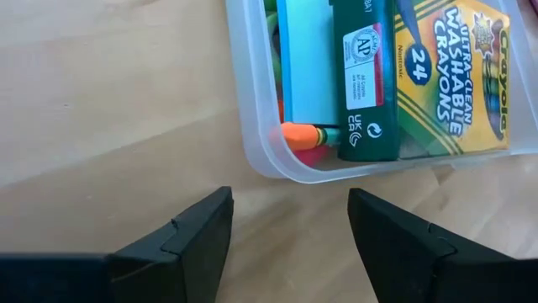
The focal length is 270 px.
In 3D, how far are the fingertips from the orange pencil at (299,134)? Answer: roughly 2.8 cm
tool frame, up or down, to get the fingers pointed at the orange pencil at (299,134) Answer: up
